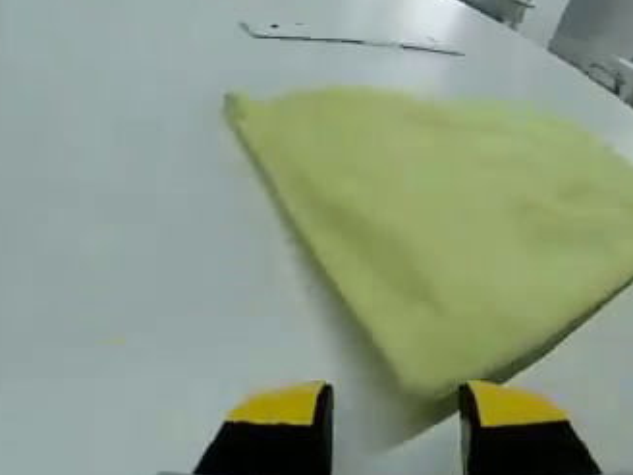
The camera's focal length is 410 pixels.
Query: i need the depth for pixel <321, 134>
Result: about 237 mm
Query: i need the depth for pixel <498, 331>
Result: about 156 mm
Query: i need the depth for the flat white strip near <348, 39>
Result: about 401 mm
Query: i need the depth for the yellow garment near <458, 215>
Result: about 209 mm
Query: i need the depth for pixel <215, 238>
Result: about 169 mm
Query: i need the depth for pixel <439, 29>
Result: about 556 mm
